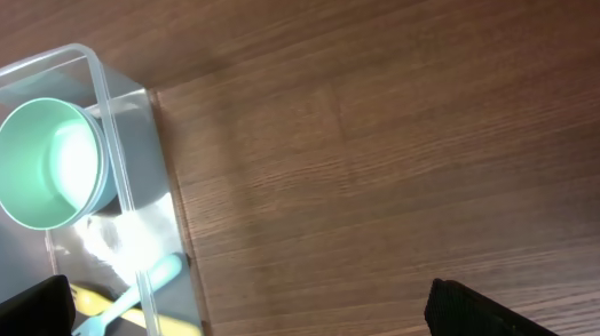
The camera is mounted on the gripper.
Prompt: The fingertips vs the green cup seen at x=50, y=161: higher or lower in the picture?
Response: The fingertips are lower in the picture.

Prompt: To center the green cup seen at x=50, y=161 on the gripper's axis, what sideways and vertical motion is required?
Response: The gripper should go 218 mm to the left and 90 mm down.

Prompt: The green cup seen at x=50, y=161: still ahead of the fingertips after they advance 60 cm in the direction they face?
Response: no

